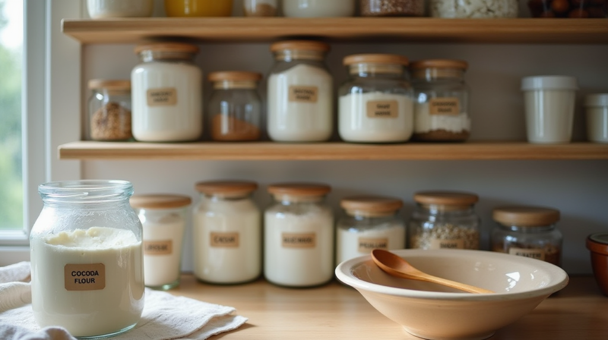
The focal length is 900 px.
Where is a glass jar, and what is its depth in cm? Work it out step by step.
Location: (227, 233)
Endpoints: (225, 180), (228, 283)
Span in the image = sqrt((228 - 225)**2 + (283 - 180)**2) = 103 px
Physical span ~ 15.7 cm
Distance from the camera = focal length * physical span / span in the image = 900 * 15.7 / 103 = 137.2 cm
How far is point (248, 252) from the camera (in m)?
1.389
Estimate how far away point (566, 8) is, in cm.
130.9
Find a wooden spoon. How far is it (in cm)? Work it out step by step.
Location: (415, 273)
Endpoints: (371, 257), (493, 292)
Span in the image = sqrt((493 - 371)**2 + (292 - 257)**2) = 127 px
Physical span ~ 17.5 cm
Distance from the camera = focal length * physical span / span in the image = 900 * 17.5 / 127 = 124.0 cm
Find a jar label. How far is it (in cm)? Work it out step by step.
Location: (84, 277)
Endpoints: (64, 277), (105, 276)
Span in the image = sqrt((105 - 64)**2 + (277 - 276)**2) = 41 px
Physical span ~ 5.1 cm
Distance from the camera = focal length * physical span / span in the image = 900 * 5.1 / 41 = 112.0 cm
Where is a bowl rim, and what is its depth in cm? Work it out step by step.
Location: (461, 296)
Endpoints: (335, 272), (568, 280)
Span in the image = sqrt((568 - 335)**2 + (280 - 272)**2) = 233 px
Physical span ~ 29.3 cm
Distance from the camera = focal length * physical span / span in the image = 900 * 29.3 / 233 = 113.2 cm
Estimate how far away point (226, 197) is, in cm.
137.8
